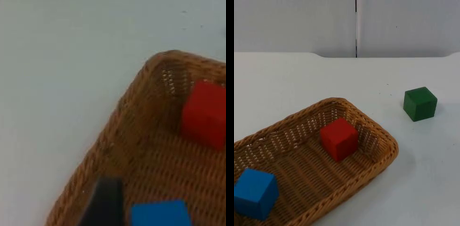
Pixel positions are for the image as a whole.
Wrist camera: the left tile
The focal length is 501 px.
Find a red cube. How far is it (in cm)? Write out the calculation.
Location: (209, 113)
Opposite edges: (198, 142), (217, 84)
Size in the image = √((217 - 198)² + (142 - 84)²) = 61 px
Physical size ≈ 6.8 cm
Depth = focal length × physical size / size in the image = 501 × 6.8 / 61 = 55.8 cm
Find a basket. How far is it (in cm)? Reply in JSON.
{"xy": [112, 129], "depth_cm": 51.7}
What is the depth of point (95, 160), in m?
0.489
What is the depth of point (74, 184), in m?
0.467
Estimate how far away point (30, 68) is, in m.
0.686
